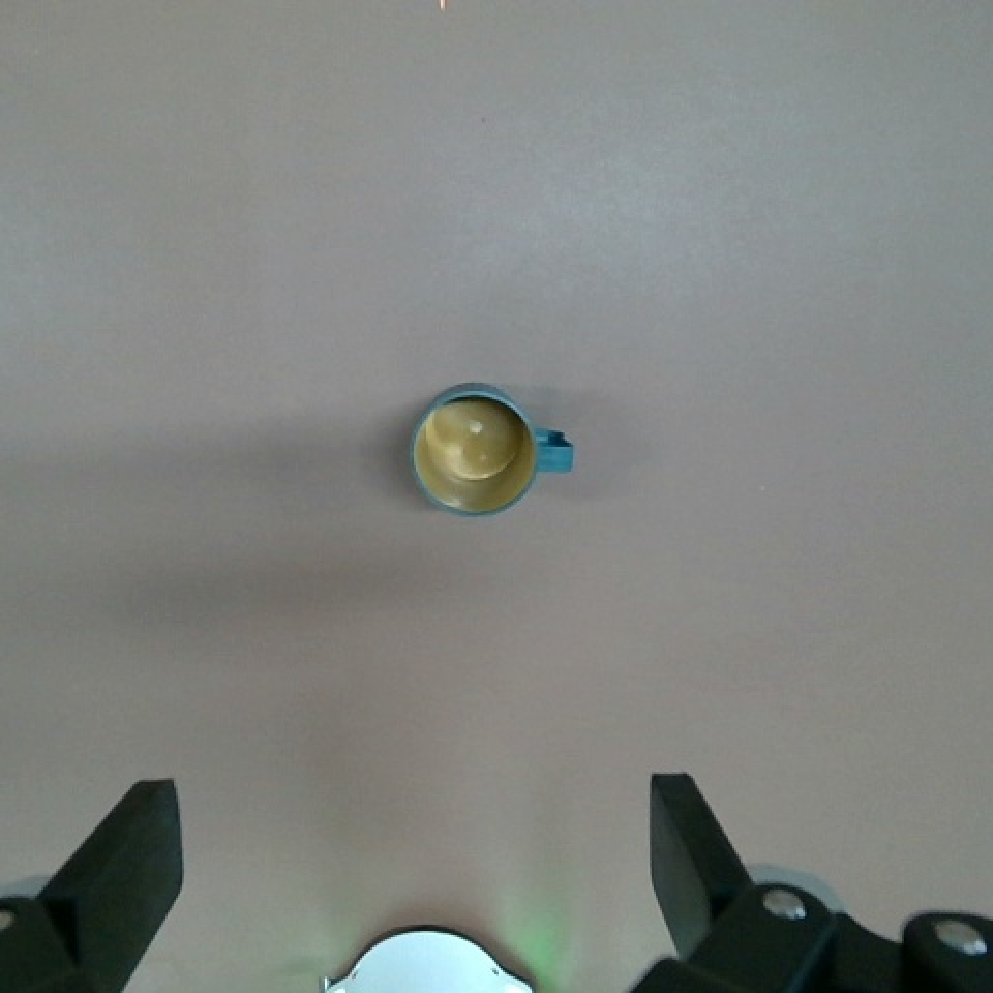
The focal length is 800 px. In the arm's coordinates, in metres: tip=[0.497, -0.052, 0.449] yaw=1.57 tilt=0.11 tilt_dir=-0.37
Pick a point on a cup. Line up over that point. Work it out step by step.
Cup: at (478, 454)
Spot straight below the gripper: (471, 450)
Error right in the image ≈ 0.006 m
Error up in the image ≈ -0.003 m
Image right, in the arm's axes = (cos(yaw), sin(yaw)) = (cos(1.57), sin(1.57)) = (0.001, 1.000)
Image up, in the arm's axes = (-sin(yaw), cos(yaw)) = (-1.000, 0.001)
Move = error right × image right + error up × image up = 0.006 × (0.001, 1.000) + (-0.003) × (-1.000, 0.001) = (0.003, 0.006) m
Target = tip + move = (0.497, -0.052) + (0.003, 0.006) = (0.500, -0.046) m
Distance to move = √(0.003² + 0.006²) = 0.007 m
Lined up before moving (within 0.02 m)? 0.007 < 0.02, so yes
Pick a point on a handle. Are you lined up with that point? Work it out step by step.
Handle: at (553, 445)
Spot straight below the gripper: (471, 450)
Error right in the image ≈ 0.059 m
Error up in the image ≈ 0.007 m
Image right, in the arm's axes = (cos(yaw), sin(yaw)) = (cos(1.57), sin(1.57)) = (0.001, 1.000)
Image up, in the arm's axes = (-sin(yaw), cos(yaw)) = (-1.000, 0.001)
Move = error right × image right + error up × image up = 0.059 × (0.001, 1.000) + 0.007 × (-1.000, 0.001) = (-0.007, 0.059) m
Target = tip + move = (0.497, -0.052) + (-0.007, 0.059) = (0.490, 0.007) m
Distance to move = √((-0.007)² + 0.059²) = 0.059 m
Lined up (within 0.02 m)? 0.059 ≥ 0.02, so no
